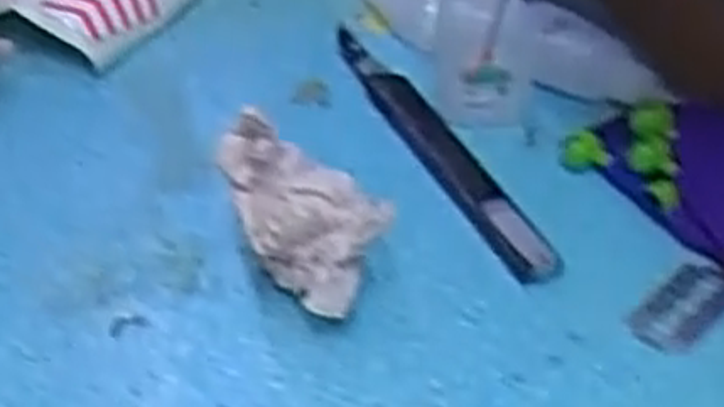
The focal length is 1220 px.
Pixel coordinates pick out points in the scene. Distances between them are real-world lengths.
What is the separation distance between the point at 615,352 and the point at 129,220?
0.168m

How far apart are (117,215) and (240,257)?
0.052 metres

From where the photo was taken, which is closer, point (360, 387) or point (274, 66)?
point (360, 387)

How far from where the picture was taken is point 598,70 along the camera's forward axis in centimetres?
46.3

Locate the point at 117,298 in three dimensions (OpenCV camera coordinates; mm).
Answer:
(-79, 31, 393)

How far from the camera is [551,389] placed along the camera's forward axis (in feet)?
1.196

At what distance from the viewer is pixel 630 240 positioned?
41.1 centimetres

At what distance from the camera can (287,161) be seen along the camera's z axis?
0.384 m

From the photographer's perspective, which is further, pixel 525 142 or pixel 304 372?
pixel 525 142

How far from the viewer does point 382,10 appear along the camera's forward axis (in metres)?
0.517

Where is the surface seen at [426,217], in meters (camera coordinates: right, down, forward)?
(0.022, 0.005, 0.420)

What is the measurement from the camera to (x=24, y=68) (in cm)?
49.0

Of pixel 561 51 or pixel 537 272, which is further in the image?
pixel 561 51

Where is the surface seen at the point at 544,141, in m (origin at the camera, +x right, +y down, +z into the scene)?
(0.066, -0.023, 0.449)

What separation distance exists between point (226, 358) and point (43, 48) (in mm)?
187

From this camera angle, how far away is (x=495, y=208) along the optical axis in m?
0.414

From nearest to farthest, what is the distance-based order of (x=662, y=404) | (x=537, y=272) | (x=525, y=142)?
(x=662, y=404), (x=537, y=272), (x=525, y=142)

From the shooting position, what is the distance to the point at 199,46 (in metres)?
0.510

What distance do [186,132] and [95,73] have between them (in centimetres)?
5.9

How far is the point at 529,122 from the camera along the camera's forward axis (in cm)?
45.4

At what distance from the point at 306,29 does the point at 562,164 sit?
0.448 ft

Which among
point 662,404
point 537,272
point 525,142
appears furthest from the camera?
point 525,142

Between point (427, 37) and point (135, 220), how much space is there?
14.2 centimetres
